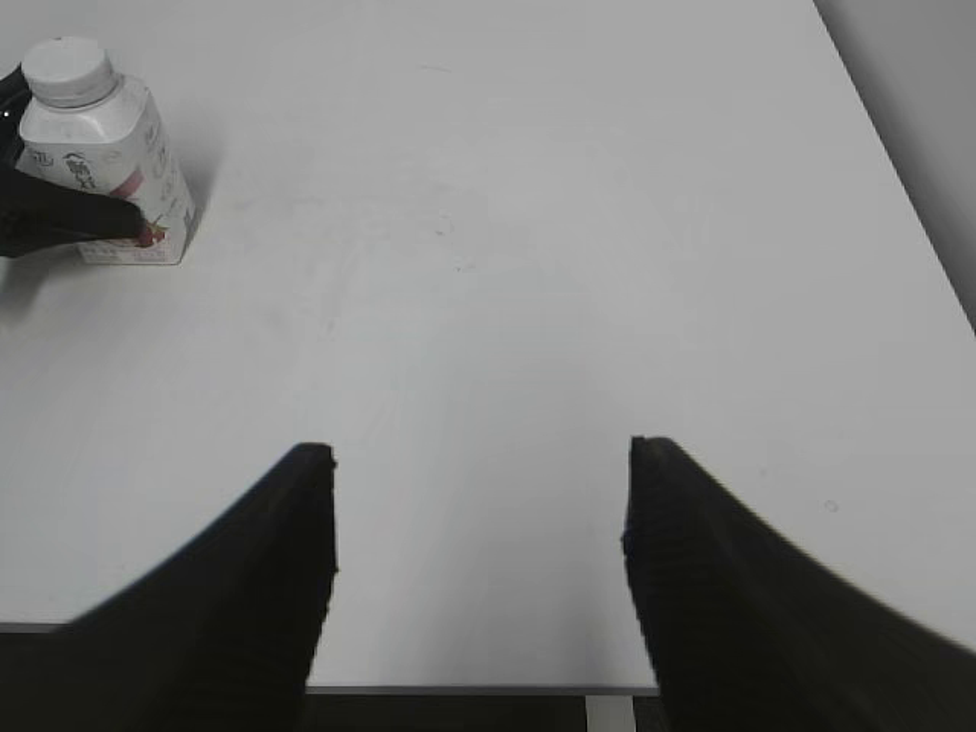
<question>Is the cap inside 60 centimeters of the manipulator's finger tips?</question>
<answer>Yes</answer>
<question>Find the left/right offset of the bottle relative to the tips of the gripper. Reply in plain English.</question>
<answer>Close to 18.6 centimeters to the left.</answer>
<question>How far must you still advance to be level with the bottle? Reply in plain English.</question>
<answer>28.3 centimeters forward.</answer>
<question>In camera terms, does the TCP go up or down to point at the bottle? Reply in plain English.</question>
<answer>In the picture, up.</answer>
